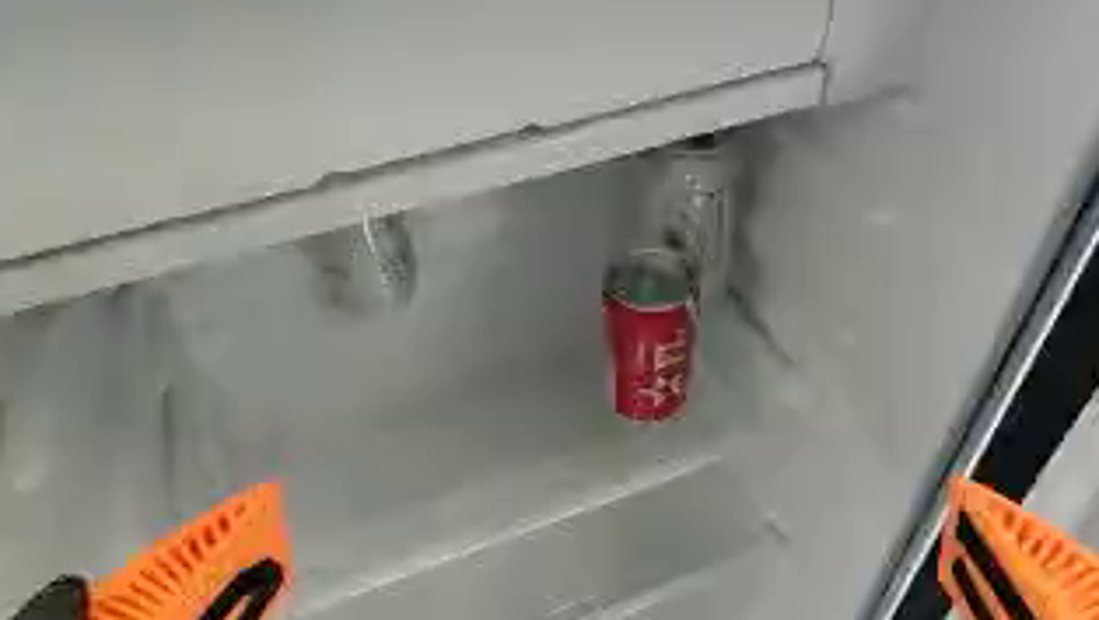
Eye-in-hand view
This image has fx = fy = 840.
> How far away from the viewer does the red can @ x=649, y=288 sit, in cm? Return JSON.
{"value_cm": 47.6}
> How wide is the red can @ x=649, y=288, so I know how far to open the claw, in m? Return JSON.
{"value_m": 0.051}
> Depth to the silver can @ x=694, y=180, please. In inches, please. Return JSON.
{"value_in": 19.1}
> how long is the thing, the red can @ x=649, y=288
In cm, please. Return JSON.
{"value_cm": 10.6}
